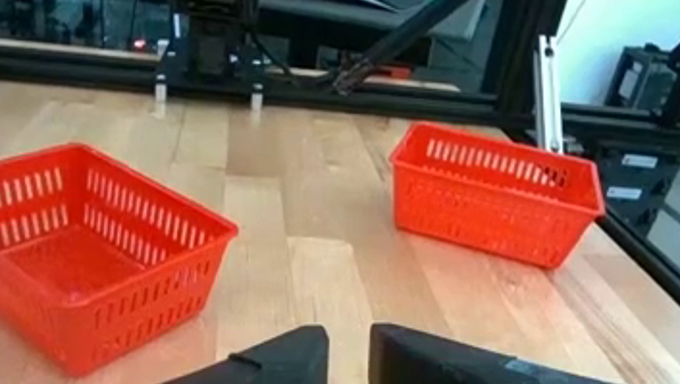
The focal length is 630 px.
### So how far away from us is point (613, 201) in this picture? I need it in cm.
~88 cm

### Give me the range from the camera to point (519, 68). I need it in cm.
~80 cm

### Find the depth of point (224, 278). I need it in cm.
~40 cm

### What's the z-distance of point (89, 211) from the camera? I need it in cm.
~41 cm

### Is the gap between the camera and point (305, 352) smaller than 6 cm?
nope

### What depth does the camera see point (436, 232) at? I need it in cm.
~50 cm

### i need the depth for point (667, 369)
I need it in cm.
~39 cm

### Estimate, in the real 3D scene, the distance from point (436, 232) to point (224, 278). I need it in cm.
~18 cm

